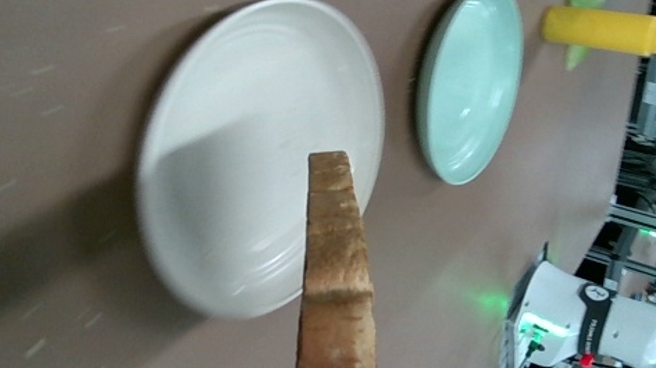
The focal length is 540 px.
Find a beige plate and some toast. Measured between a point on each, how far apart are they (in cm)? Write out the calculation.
Beige plate: at (238, 122), depth ≈ 30.5 cm
Toast: at (338, 306), depth ≈ 12.1 cm
Gap across the image ≈ 9.3 cm
Depth gap = 30.5 - 12.1 = 18.4 cm
Distance = √(gap across the image² + depth gap²) = √(9.3² + 18.4²) = 20.6 cm
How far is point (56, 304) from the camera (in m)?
0.26
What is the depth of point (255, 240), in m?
0.34
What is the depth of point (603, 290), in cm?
92.2
